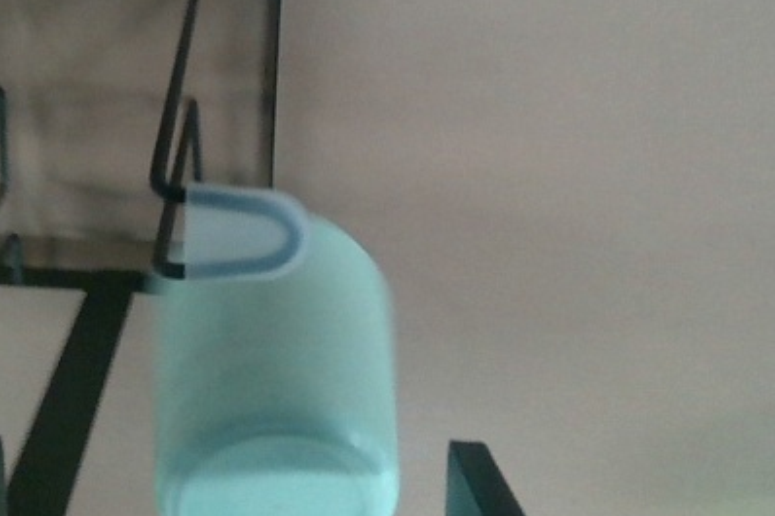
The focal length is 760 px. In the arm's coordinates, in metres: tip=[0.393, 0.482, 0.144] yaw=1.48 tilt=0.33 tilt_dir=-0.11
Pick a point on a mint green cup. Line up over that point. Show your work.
Mint green cup: at (279, 415)
Going straight down, the gripper lands at: (252, 169)
Gap right in the picture ~ 0.011 m
Gap up in the picture ~ -0.021 m
Picture right, in the arm's axes = (cos(yaw), sin(yaw)) = (cos(1.48), sin(1.48)) = (0.091, 0.996)
Picture up, in the arm's axes = (-sin(yaw), cos(yaw)) = (-0.996, 0.091)
Move = gap right * picture right + gap up * picture up = 0.011 * (0.091, 0.996) + (-0.021) * (-0.996, 0.091) = (0.022, 0.009) m
Goal = tip + move = (0.393, 0.482) + (0.022, 0.009) = (0.415, 0.491) m
Length of the move = sqrt(0.022**2 + 0.009**2) = 0.024 m
Lined up already (within 0.02 m)? 0.024 >= 0.02, so no
